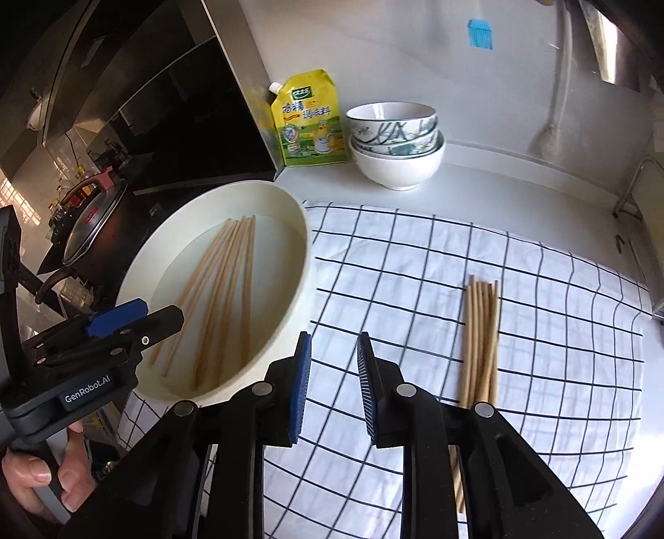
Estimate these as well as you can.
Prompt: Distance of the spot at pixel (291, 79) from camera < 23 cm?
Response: No.

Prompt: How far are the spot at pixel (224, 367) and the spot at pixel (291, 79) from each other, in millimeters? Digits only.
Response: 446

